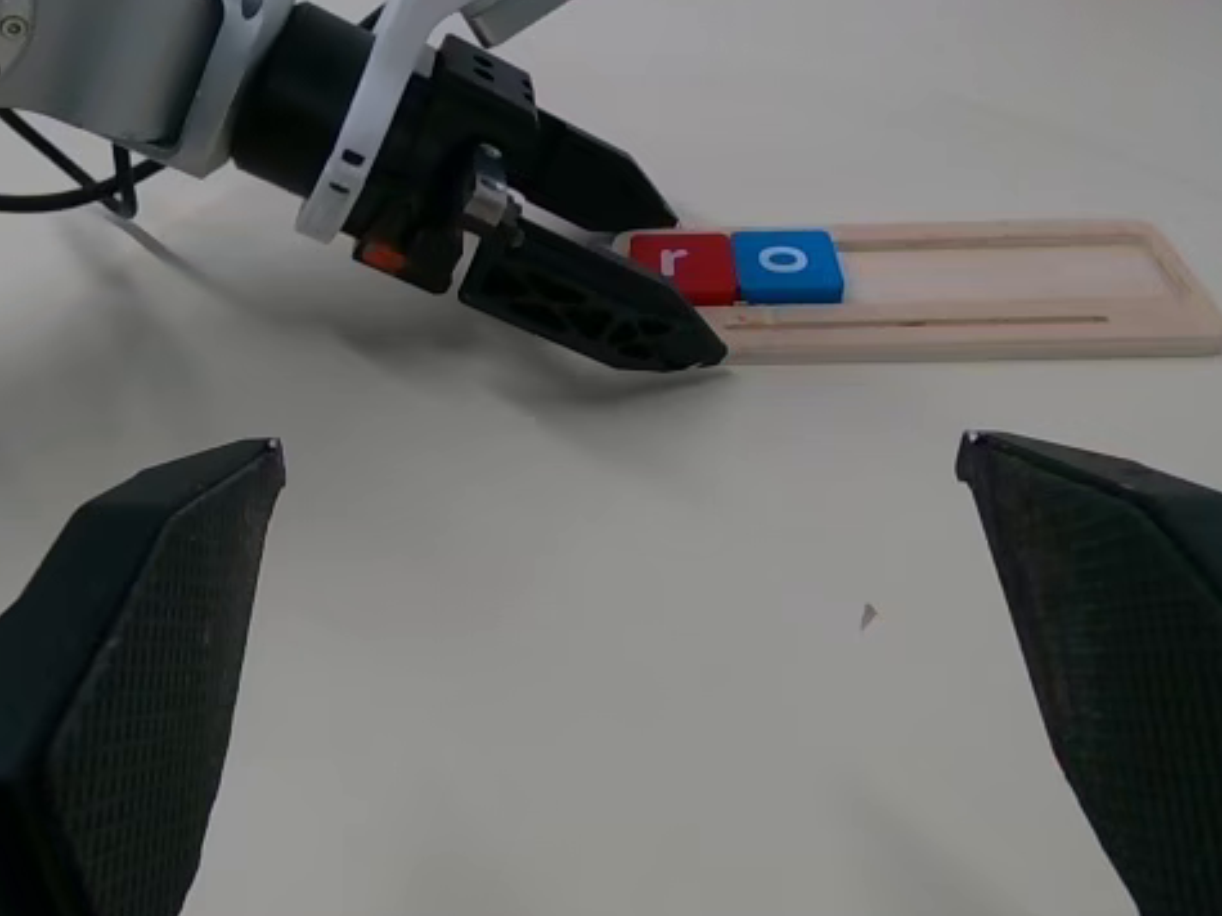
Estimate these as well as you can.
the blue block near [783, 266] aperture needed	30 millimeters.
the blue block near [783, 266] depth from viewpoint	304 millimeters.
